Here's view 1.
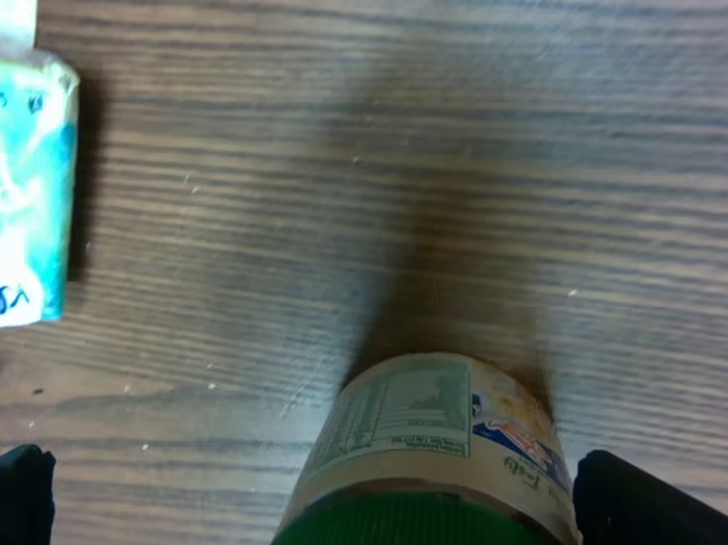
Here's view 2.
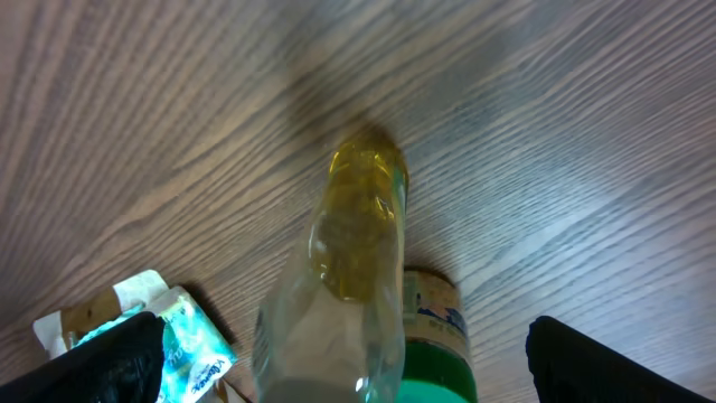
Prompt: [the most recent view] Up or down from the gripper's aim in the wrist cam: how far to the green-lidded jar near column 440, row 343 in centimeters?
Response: 6.9 cm down.

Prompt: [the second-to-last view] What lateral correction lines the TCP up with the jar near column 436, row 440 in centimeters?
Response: 2.2 cm to the right.

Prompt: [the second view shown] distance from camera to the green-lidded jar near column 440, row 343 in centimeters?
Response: About 18.1 cm.

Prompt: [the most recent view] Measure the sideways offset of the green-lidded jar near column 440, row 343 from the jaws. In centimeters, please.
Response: 4.2 cm to the right.

